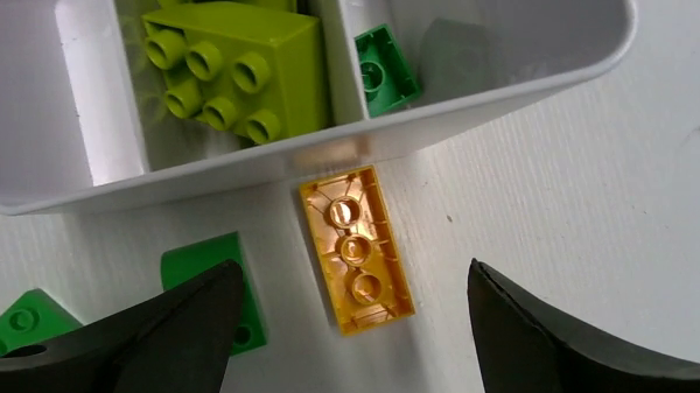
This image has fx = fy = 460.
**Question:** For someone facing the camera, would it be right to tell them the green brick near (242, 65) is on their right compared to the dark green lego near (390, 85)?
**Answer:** yes

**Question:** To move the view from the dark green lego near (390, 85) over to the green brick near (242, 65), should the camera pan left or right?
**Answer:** left

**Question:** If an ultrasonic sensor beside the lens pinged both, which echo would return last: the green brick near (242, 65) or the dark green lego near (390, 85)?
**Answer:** the dark green lego

